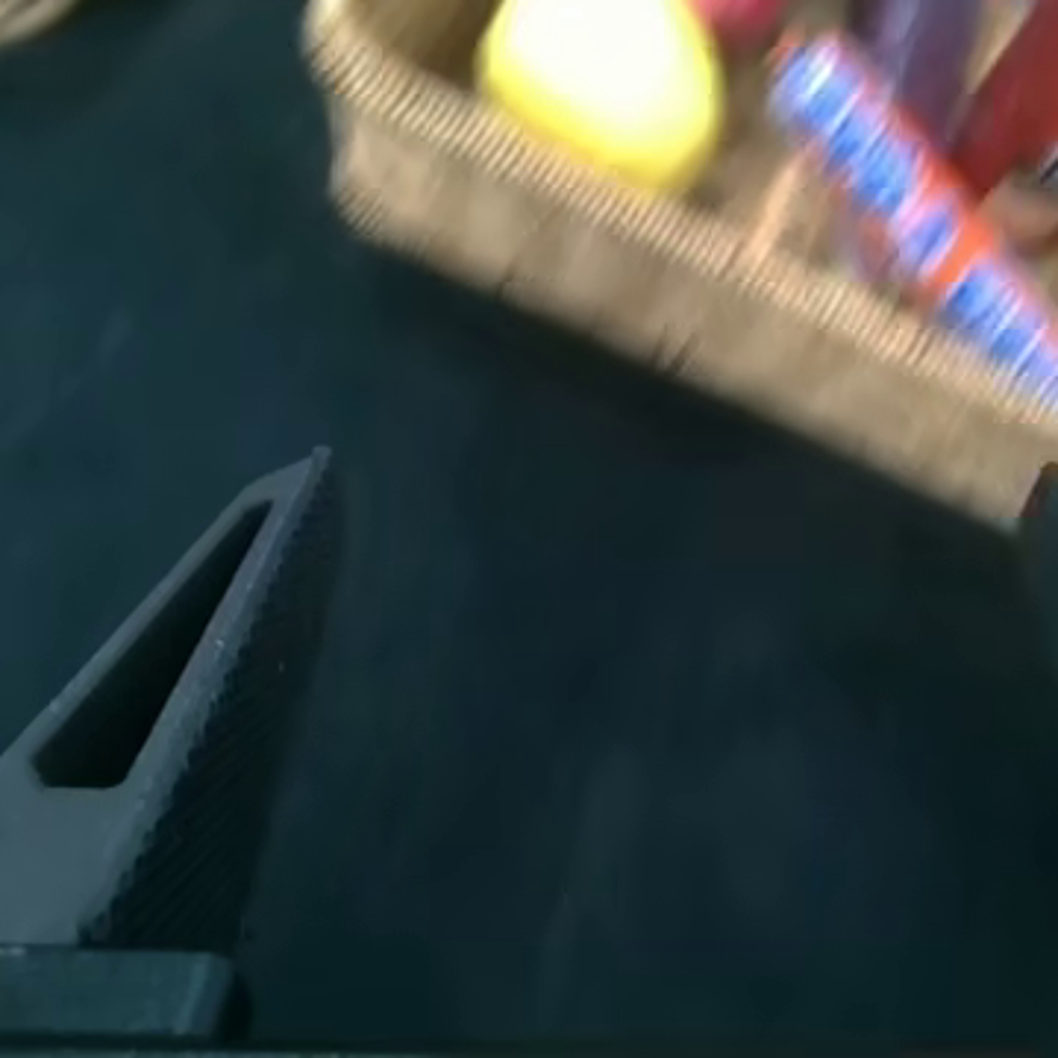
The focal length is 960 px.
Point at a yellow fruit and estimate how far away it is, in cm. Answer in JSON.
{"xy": [601, 69], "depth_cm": 27.6}
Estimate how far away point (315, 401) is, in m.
0.299
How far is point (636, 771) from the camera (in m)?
0.286
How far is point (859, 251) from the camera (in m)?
0.313
